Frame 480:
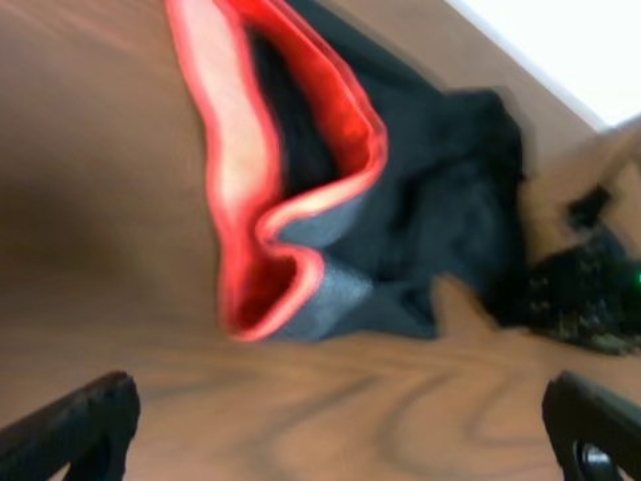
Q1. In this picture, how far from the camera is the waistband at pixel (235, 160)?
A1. About 0.277 meters

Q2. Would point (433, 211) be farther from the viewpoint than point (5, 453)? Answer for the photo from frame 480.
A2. Yes

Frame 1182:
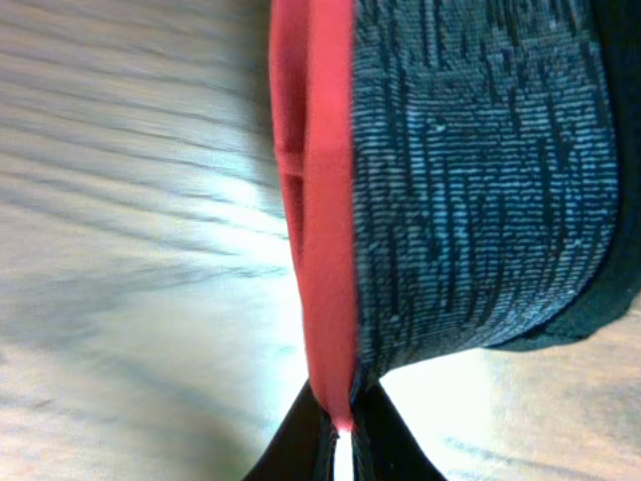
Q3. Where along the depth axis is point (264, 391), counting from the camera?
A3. About 0.153 meters

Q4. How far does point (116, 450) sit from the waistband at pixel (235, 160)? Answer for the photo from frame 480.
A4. About 0.210 meters

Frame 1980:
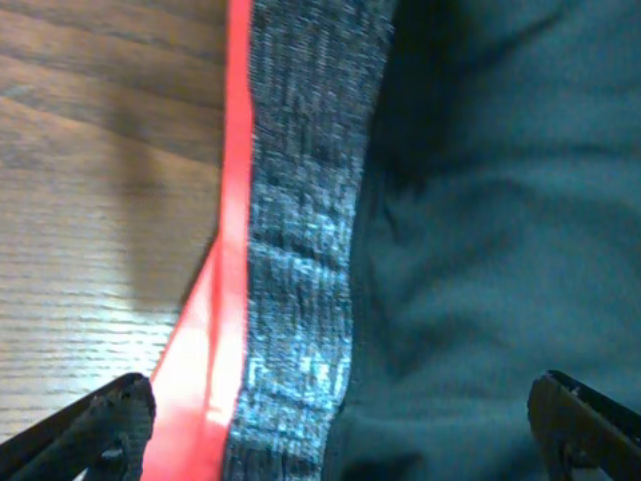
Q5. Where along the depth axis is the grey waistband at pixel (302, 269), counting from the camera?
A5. About 0.142 meters

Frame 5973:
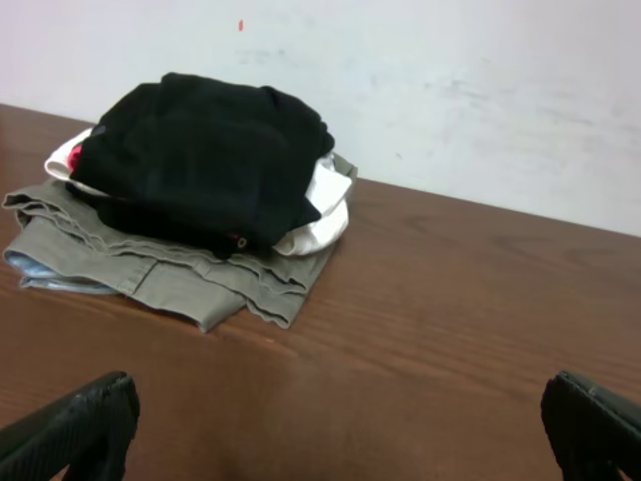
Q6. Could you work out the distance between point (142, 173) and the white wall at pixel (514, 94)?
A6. About 0.438 meters

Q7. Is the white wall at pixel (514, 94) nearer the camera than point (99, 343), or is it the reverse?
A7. Point (99, 343)

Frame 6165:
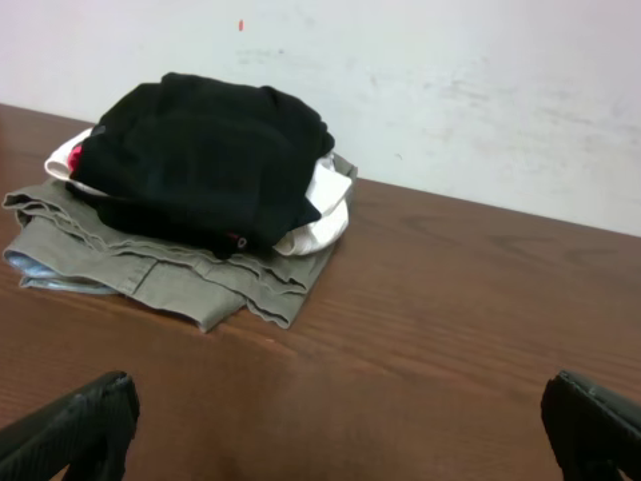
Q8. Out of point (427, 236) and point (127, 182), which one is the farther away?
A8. Point (427, 236)

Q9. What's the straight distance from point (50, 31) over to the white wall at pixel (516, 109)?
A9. About 0.605 meters

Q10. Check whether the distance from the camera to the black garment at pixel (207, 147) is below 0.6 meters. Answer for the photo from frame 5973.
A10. Yes

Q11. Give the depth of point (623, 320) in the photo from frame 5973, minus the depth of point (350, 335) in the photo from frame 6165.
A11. 0.072 meters

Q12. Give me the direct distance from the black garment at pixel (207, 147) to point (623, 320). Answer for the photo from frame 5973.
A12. About 0.431 meters

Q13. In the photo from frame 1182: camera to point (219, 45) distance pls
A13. About 0.106 meters

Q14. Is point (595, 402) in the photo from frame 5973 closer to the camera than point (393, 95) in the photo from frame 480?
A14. Yes

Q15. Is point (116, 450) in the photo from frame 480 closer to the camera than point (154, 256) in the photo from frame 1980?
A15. Yes

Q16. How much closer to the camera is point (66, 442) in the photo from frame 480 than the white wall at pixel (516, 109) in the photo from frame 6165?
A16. 0.455 meters

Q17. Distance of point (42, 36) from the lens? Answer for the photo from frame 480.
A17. About 0.232 meters

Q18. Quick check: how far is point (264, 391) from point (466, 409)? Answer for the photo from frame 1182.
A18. About 0.072 meters

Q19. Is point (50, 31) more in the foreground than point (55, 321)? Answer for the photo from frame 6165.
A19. No

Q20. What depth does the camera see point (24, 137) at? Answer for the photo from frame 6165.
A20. About 0.561 meters

